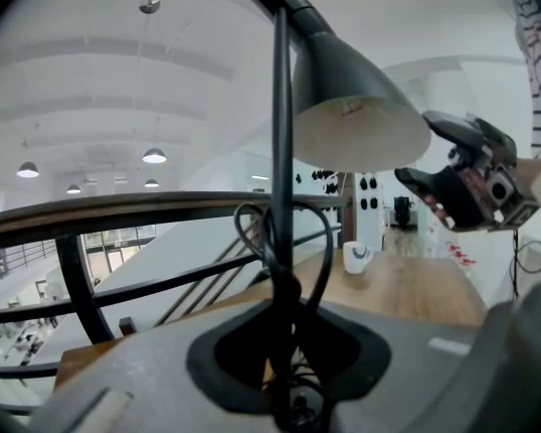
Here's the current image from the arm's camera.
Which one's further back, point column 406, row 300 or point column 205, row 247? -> point column 205, row 247
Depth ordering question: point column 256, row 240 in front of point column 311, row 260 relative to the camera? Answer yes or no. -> no
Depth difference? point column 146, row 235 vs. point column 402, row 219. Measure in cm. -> 252
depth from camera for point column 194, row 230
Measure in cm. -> 210
